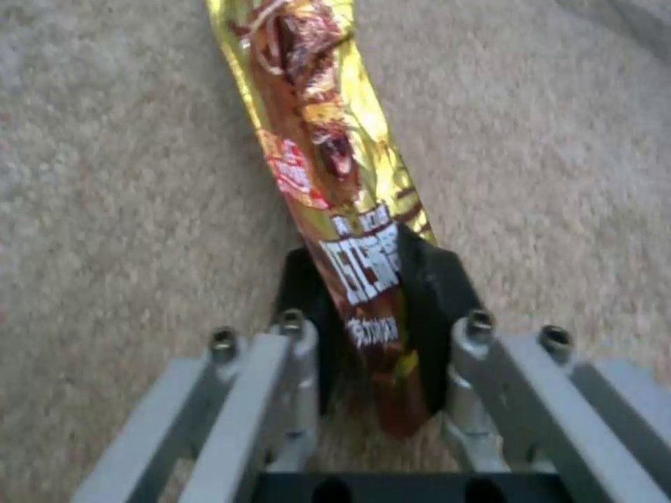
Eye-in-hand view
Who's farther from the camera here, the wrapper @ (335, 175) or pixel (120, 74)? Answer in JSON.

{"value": "pixel (120, 74)"}

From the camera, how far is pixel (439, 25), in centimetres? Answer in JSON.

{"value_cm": 19.0}

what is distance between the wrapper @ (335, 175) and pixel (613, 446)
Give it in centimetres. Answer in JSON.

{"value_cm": 8.0}

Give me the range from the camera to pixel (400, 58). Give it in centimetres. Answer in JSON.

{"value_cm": 17.2}

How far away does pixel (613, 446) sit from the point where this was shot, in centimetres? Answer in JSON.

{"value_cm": 5.2}

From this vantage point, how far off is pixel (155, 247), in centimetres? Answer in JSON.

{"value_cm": 11.2}

